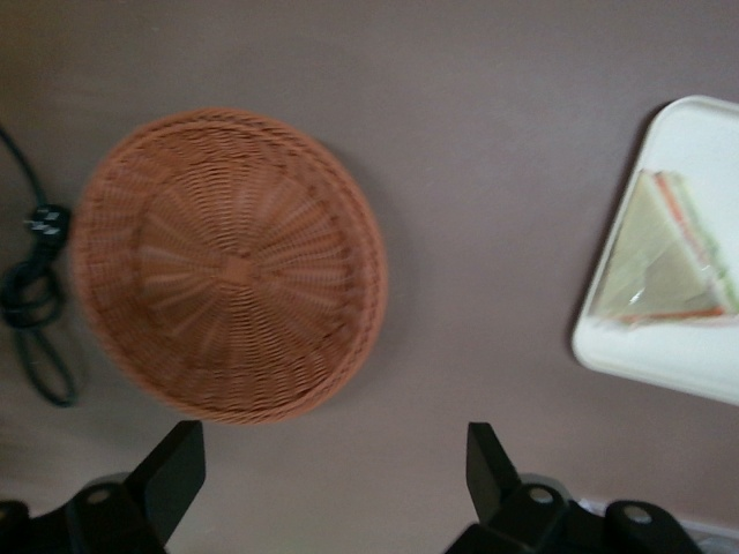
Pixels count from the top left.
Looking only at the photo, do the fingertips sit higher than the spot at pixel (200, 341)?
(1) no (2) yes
1
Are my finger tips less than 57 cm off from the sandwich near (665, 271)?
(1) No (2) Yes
2
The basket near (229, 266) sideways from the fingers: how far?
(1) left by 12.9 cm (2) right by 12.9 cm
1
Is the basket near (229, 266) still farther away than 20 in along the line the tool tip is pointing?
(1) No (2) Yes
1
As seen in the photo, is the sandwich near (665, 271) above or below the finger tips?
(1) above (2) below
1
